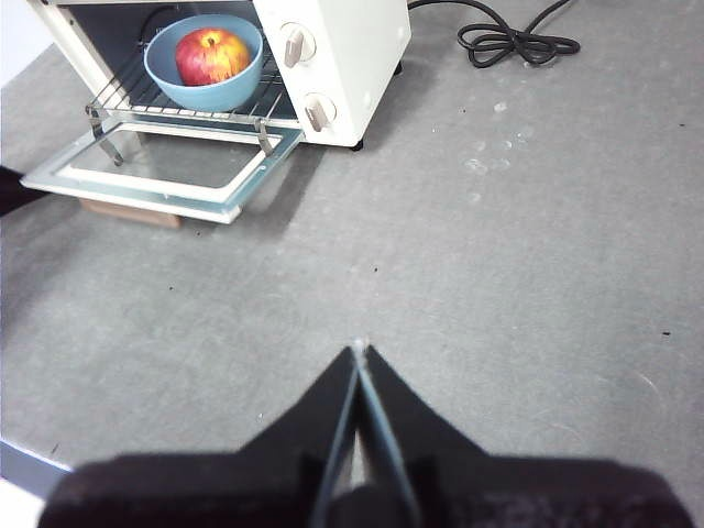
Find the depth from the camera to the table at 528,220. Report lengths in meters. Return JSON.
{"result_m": 0.476}

